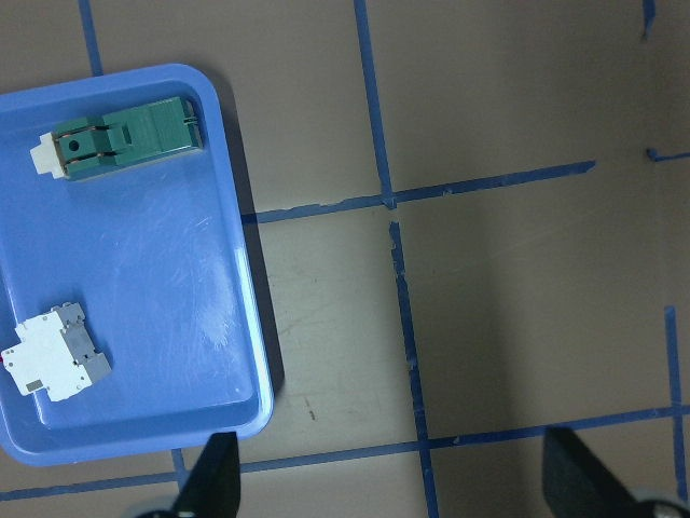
Estimate how far from the lens point (287, 352) is.
[1] 47.3 cm
[2] 72.9 cm
Answer: [1]
Estimate the camera's range to point (547, 191).
[1] 27.5 cm
[2] 44.8 cm
Answer: [2]
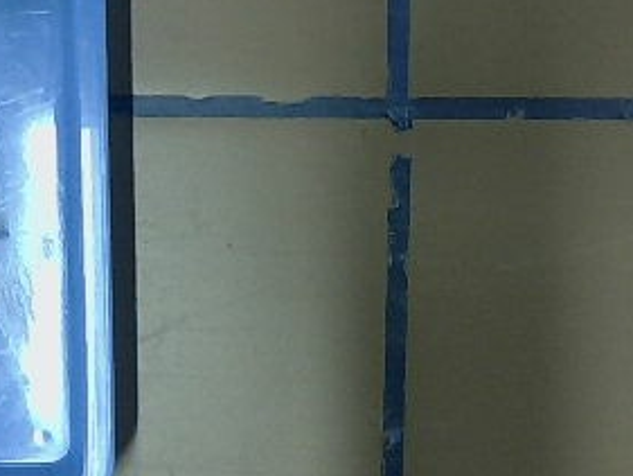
Estimate how far from the lens point (399, 353) is.
[1] 35.0 cm
[2] 71.2 cm
[3] 49.9 cm
[4] 101.6 cm
Answer: [3]
Estimate the camera's range to point (580, 159).
[1] 85.1 cm
[2] 48.6 cm
[3] 27.8 cm
[4] 15.9 cm
Answer: [2]
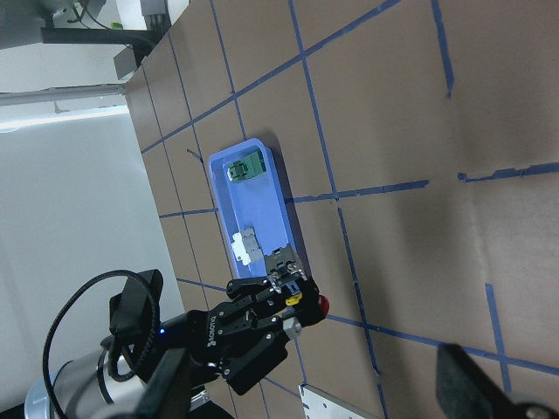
Estimate how far from the lens point (343, 29) is.
[1] 121.6 cm
[2] 249.5 cm
[3] 59.3 cm
[4] 28.9 cm
Answer: [3]
Estimate the camera's range to point (333, 261).
[1] 131.7 cm
[2] 42.2 cm
[3] 232.7 cm
[4] 74.5 cm
Answer: [4]
